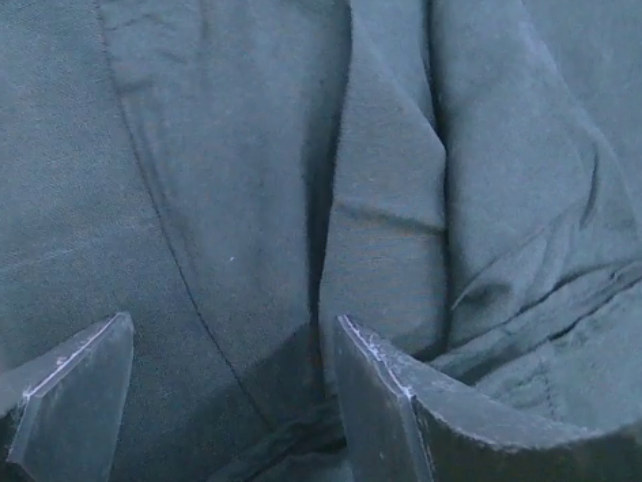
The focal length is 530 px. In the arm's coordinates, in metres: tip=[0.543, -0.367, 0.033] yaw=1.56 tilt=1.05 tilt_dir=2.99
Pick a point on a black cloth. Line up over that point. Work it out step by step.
Black cloth: pixel (261, 136)
Going straight down, the gripper lands at: (226, 325)
Error right in the picture ≈ 0.010 m
Error up in the picture ≈ 0.058 m
Picture right, in the arm's axes = (cos(yaw), sin(yaw)) = (cos(1.56), sin(1.56)) = (0.011, 1.000)
Picture up, in the arm's axes = (-sin(yaw), cos(yaw)) = (-1.000, 0.011)
Move = error right × picture right + error up × picture up = 0.010 × (0.011, 1.000) + 0.058 × (-1.000, 0.011) = (-0.058, 0.011) m
Target = tip + move = (0.543, -0.367) + (-0.058, 0.011) = (0.485, -0.356) m
Length of the move = √((-0.058)² + 0.011²) = 0.059 m
Already lined up (within 0.02 m)? 0.059 ≥ 0.02, so no
